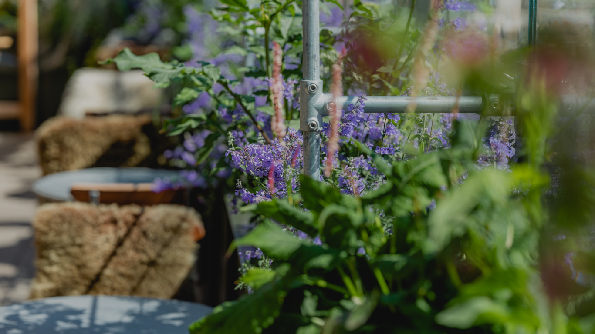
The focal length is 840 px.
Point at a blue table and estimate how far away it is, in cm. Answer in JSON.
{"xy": [94, 175], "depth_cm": 322.1}
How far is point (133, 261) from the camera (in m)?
2.367
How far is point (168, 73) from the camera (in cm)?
166.9
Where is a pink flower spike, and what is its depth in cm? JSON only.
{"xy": [335, 114], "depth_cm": 136.0}
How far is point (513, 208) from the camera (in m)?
1.060
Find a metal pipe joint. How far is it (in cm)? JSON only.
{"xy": [311, 105], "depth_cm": 138.8}
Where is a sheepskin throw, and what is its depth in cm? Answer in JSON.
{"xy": [113, 249], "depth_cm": 234.4}
